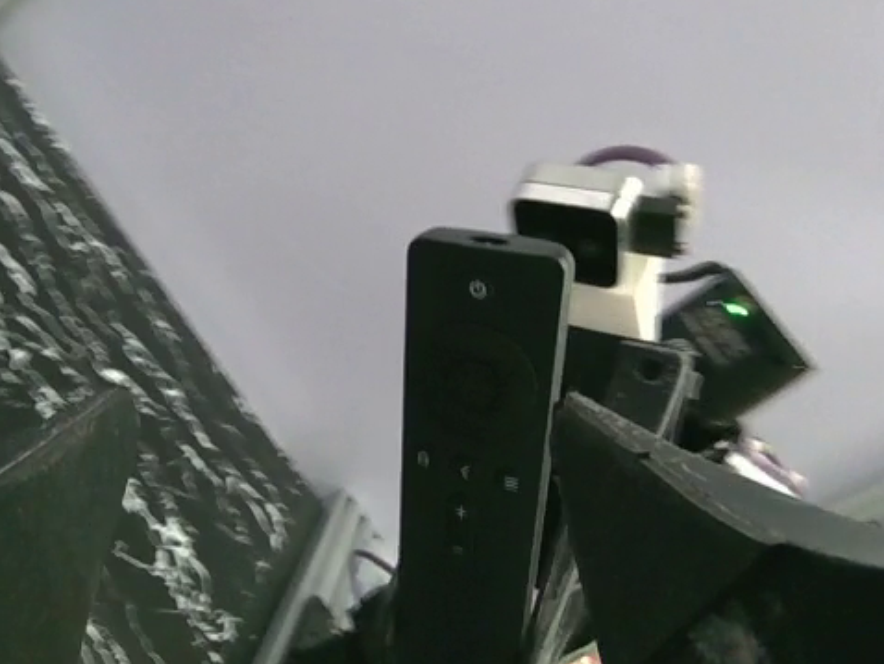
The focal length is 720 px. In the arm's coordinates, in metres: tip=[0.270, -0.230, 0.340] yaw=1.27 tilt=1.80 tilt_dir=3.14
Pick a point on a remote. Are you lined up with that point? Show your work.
Remote: pixel (485, 295)
Where the gripper would land, going straight down: below the picture
Error right in the picture ~ 0.011 m
Error up in the picture ~ 0.026 m
Picture right, in the arm's axes = (cos(yaw), sin(yaw)) = (cos(1.27), sin(1.27)) = (0.296, 0.955)
Picture up, in the arm's axes = (-sin(yaw), cos(yaw)) = (-0.955, 0.296)
Move = error right * picture right + error up * picture up = 0.011 * (0.296, 0.955) + 0.026 * (-0.955, 0.296) = (-0.022, 0.018) m
Target = tip + move = (0.270, -0.230) + (-0.022, 0.018) = (0.248, -0.212) m
Length of the move = sqrt((-0.022)**2 + 0.018**2) = 0.028 m
Lined up (within 0.02 m)? 0.028 >= 0.02, so no
